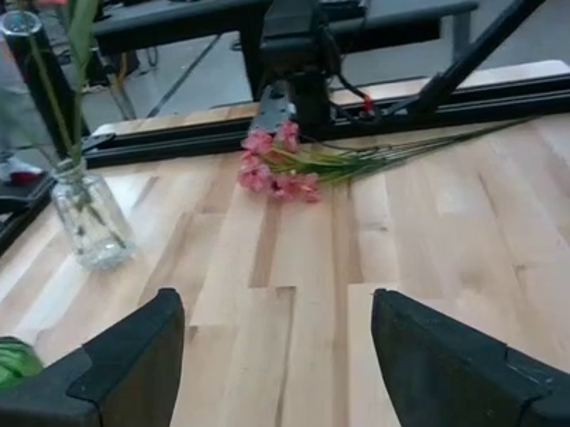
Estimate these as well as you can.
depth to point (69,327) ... 39.8 cm
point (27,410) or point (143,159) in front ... Point (27,410)
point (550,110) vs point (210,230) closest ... Point (210,230)
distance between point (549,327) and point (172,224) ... 36.8 cm
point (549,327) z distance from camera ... 33.0 cm
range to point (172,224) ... 51.6 cm
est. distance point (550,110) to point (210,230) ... 43.4 cm
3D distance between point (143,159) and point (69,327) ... 33.3 cm
